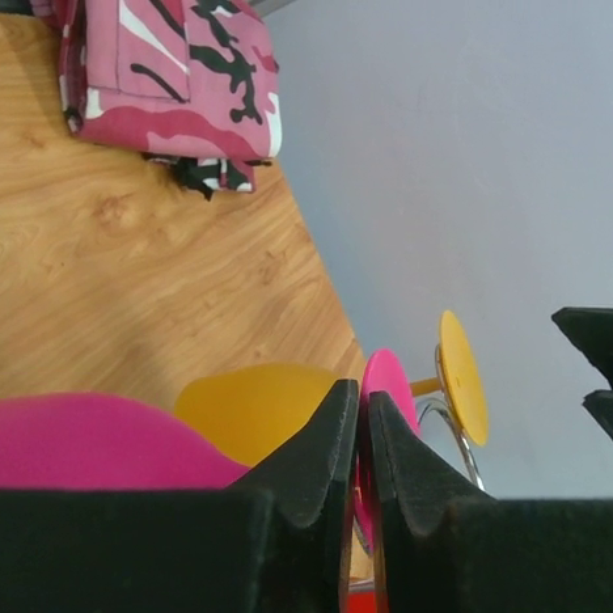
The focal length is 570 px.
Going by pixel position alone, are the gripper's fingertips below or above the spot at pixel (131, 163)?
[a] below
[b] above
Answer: [a] below
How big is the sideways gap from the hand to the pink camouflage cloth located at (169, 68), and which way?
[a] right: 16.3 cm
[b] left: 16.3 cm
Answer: [b] left: 16.3 cm
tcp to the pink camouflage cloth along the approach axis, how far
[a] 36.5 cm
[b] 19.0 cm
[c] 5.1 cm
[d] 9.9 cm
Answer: [a] 36.5 cm
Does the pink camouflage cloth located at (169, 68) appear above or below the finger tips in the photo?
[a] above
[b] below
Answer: [a] above
